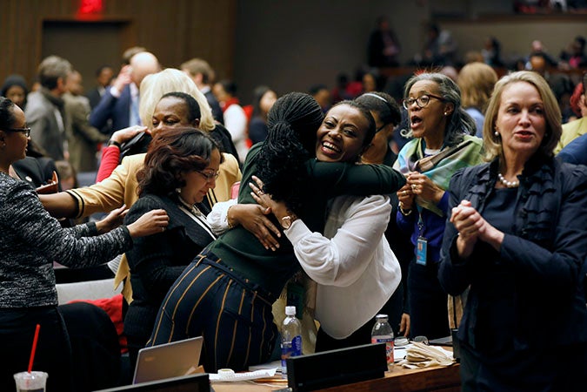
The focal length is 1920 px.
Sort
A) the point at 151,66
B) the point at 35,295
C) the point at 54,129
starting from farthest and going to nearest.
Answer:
the point at 54,129, the point at 151,66, the point at 35,295

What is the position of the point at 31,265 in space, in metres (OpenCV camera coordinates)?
(-0.88, 0.23, 6.47)

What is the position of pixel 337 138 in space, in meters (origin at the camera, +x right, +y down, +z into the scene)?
(0.14, -0.18, 6.12)

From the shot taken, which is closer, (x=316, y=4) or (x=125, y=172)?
(x=125, y=172)

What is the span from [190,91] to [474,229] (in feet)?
14.0

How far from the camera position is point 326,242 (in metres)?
5.94

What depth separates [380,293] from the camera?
6.57 m

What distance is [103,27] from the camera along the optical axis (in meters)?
26.3

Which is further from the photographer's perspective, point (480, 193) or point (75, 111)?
point (75, 111)

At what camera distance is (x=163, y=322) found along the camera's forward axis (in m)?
6.39

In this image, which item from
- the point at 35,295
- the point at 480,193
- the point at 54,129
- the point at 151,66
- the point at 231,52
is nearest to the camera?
the point at 480,193

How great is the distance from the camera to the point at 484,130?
5.50m

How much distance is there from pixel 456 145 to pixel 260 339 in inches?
77.5

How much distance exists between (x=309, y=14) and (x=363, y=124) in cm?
2591

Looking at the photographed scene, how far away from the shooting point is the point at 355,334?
6973 mm

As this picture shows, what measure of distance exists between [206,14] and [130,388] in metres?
23.3

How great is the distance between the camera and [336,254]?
5.94 metres

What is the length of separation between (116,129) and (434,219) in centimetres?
714

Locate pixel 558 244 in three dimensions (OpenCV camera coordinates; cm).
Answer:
(70, 13, 508)

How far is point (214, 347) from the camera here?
20.5 ft

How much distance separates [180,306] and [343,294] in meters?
0.61

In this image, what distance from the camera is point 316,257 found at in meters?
5.85

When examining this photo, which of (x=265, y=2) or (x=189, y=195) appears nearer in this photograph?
(x=189, y=195)
